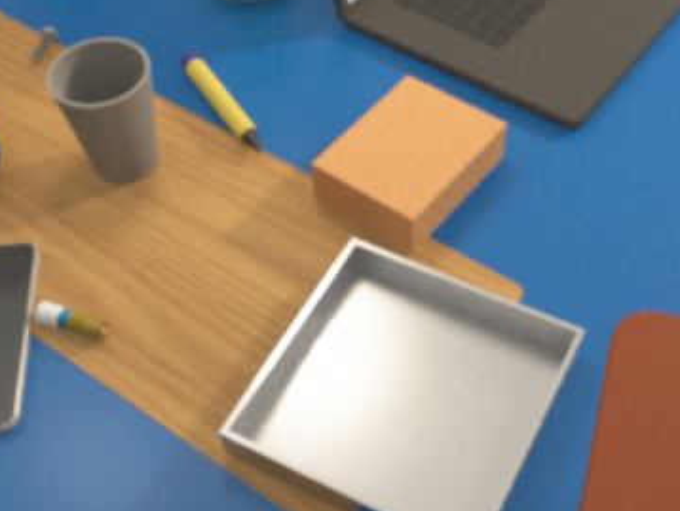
camera range to the battery seen at <73, 321> (cm) = 64.4
measured distance the tray seen at <407, 401> to the cup seen at <113, 124> (cm) = 29.1
estimated depth of the cup seen at <113, 124> (cm) = 68.2
the tray seen at <407, 401> vs the spot at pixel <223, 196> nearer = tray seen at <407, 401>
more distant: the spot at pixel <551, 92> or the spot at pixel <247, 333> = spot at pixel <551, 92>
farther of the spot at pixel <599, 510> and the spot at pixel <494, 122> = spot at pixel <494, 122>
the battery seen at <73, 321> / the spot at pixel <603, 504> distance (cm) = 41.8
depth at the spot at pixel <37, 261> (cm) = 68.8
